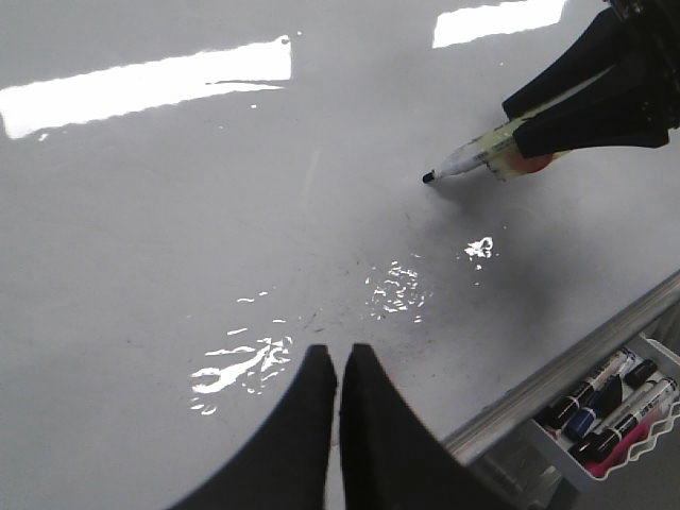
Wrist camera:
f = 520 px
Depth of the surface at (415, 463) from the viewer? approximately 0.07 metres
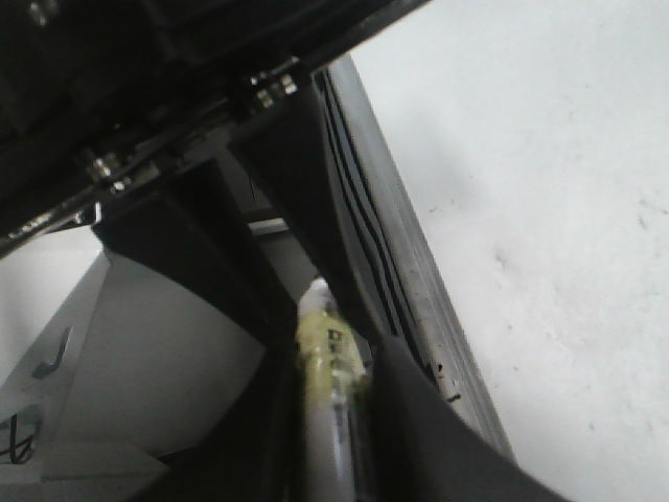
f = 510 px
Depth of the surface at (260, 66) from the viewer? approximately 0.11 metres
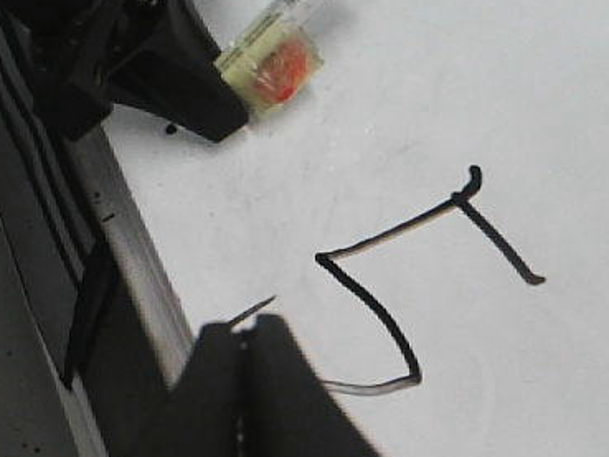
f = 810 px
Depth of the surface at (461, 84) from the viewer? approximately 0.33 metres
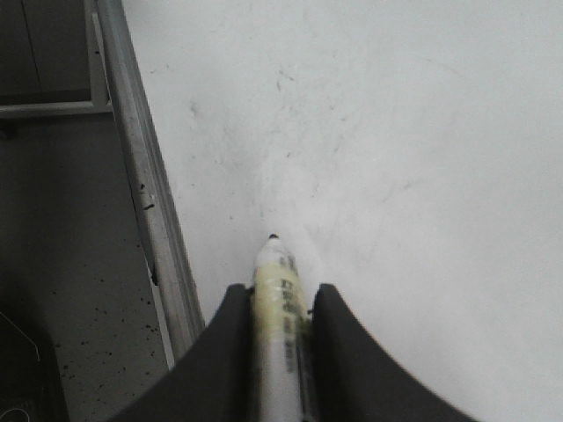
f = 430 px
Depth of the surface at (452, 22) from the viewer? approximately 0.20 metres
